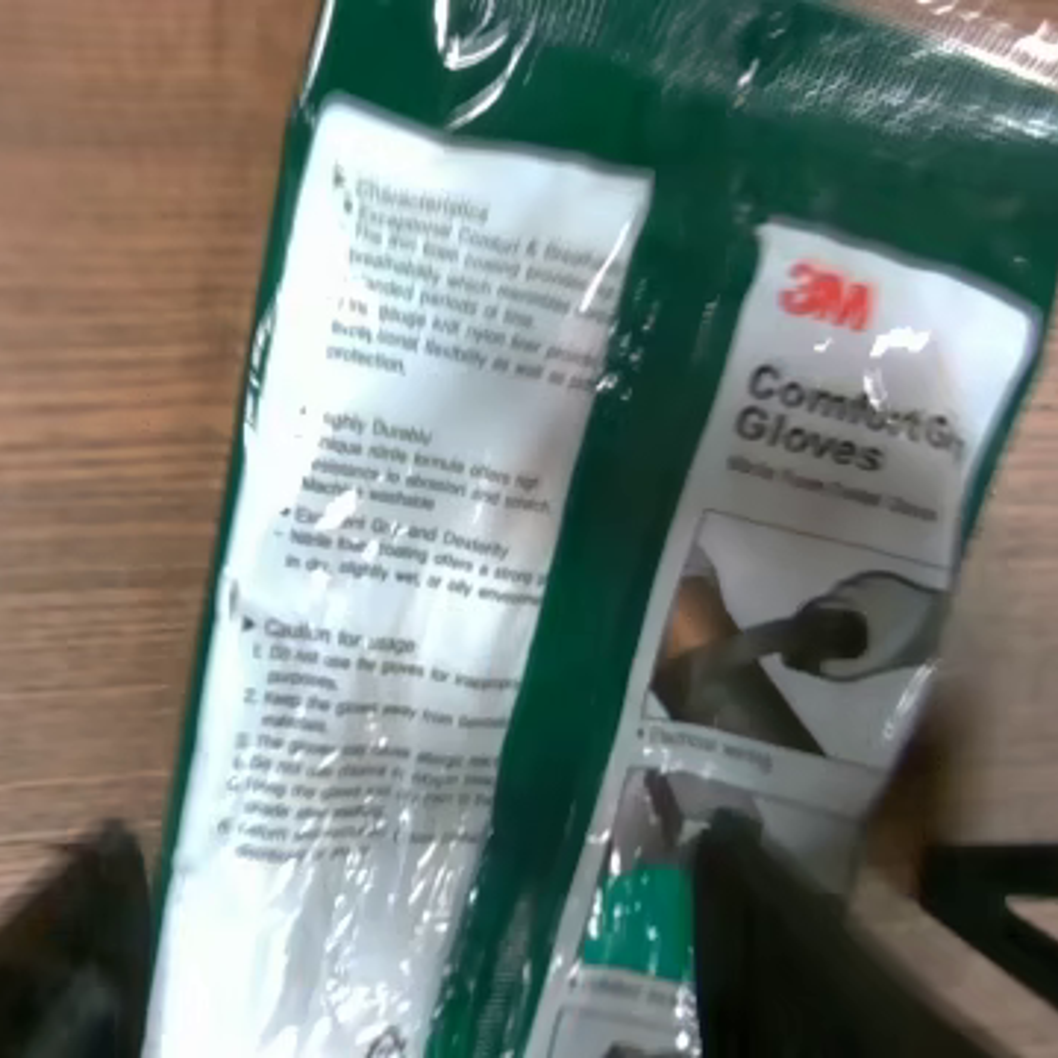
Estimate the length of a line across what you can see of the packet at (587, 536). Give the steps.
Actual size ≈ 12.9 cm
Edge pixels: (231, 475), (943, 597)
Apparent size = √((943 - 231)² + (597 - 475)²) = 722 px
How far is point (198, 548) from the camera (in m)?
0.155
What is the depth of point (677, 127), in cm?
15.1
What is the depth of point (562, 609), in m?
0.160
